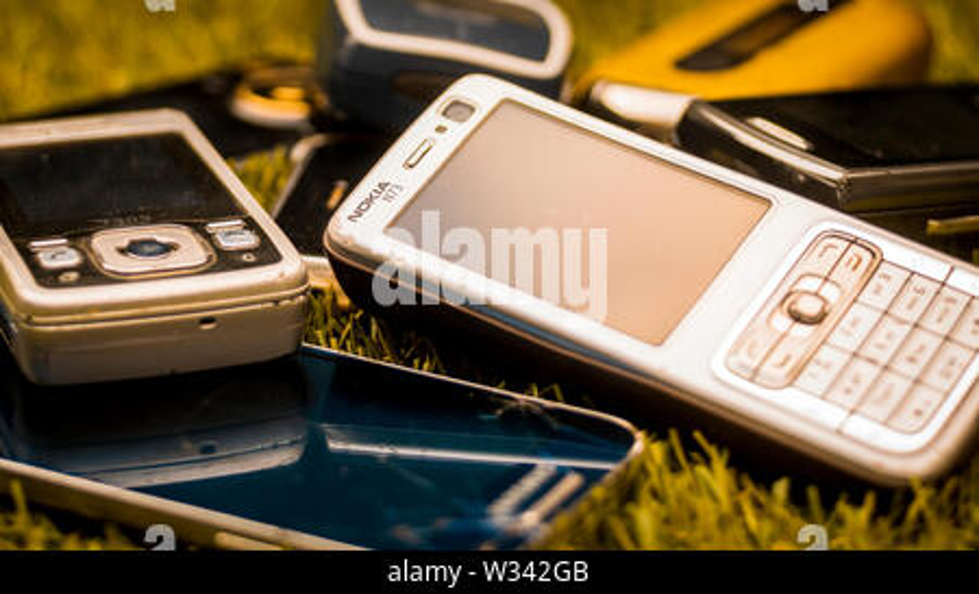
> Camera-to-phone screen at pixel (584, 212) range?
Estimated at 28.2 centimeters.
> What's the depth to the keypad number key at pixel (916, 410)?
Around 25.5 centimeters.
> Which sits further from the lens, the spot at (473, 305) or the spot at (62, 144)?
Farther: the spot at (62, 144)
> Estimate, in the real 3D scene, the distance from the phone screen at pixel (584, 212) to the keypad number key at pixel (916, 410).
Roughly 6.1 centimeters.
